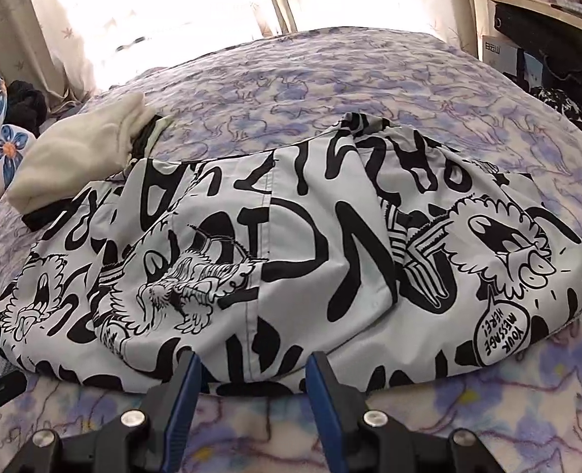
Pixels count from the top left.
the spot at (x=163, y=90) vs the spot at (x=234, y=110), which is further away
Answer:
The spot at (x=163, y=90)
the depth at the spot at (x=491, y=272)?
Answer:
Approximately 20.9 centimeters
The spot at (x=4, y=225) closer than the spot at (x=291, y=355)?
Answer:
Nope
